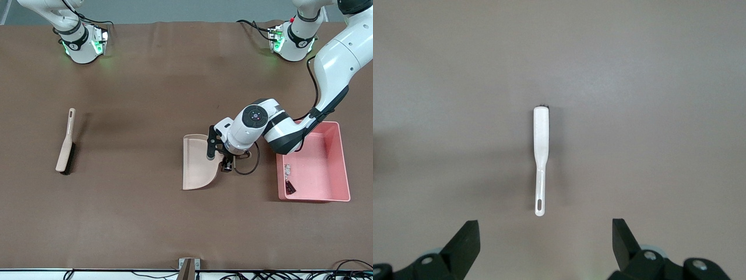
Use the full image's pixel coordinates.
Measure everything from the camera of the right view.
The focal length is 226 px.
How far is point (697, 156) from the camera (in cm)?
62.1
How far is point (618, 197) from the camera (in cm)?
64.0
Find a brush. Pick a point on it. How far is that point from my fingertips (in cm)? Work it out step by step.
Where the fingertips would meet: pixel (546, 222), depth ≈ 16.4 cm
Brush: pixel (540, 146), depth ≈ 57.6 cm
Forward = object depth − fingertip depth = 57.6 − 16.4 = 41.2 cm
Right of the fingertips ≈ -4.0 cm
Down from the fingertips ≈ -4.7 cm
Straight-line distance = √(forward² + right² + down²) = √(41.2² + (-4.0)² + (-4.7)²) = 41.7 cm
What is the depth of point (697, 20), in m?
0.57
